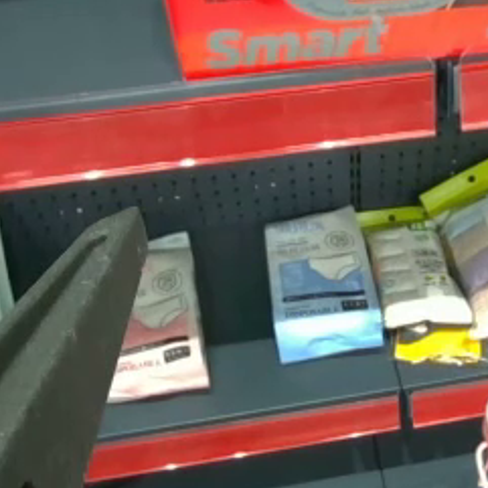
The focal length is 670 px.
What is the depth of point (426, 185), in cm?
86.0
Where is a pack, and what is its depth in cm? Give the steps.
Location: (329, 318)
Edges: (271, 294), (371, 275)
Size in pixels = sqrt((371 - 271)**2 + (294 - 275)**2) = 102 px
True size ~ 11.4 cm
Distance from the camera = focal length * true size / size in pixels = 670 * 11.4 / 102 = 74.9 cm
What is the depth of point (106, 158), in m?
0.386
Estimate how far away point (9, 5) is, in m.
0.459
